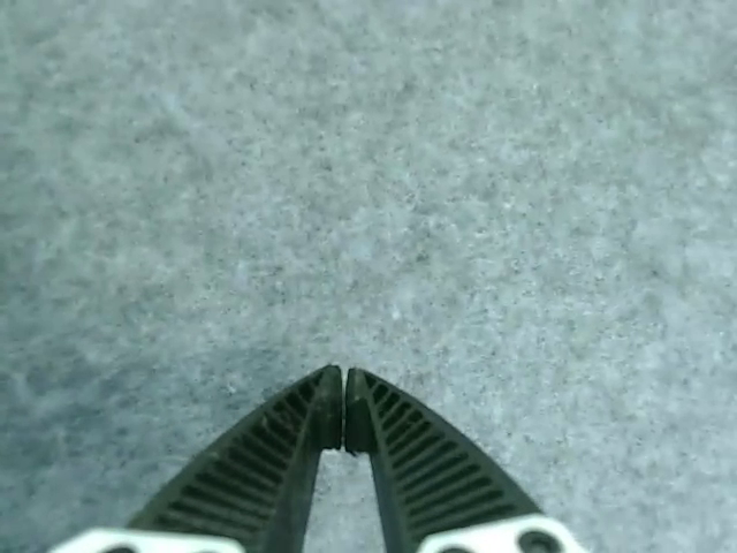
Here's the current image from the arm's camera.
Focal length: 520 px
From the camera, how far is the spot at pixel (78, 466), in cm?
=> The spot at pixel (78, 466) sits about 14.6 centimeters away.
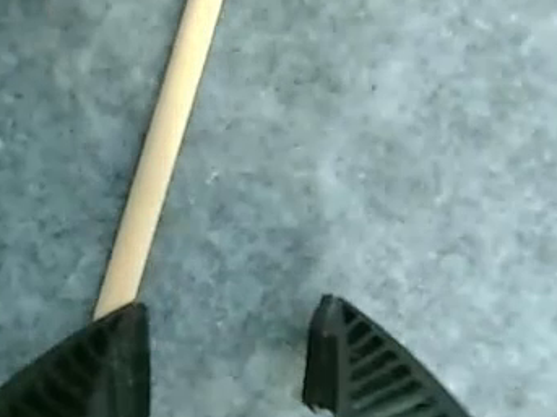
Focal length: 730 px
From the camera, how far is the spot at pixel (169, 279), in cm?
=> The spot at pixel (169, 279) sits about 14.6 centimeters away.
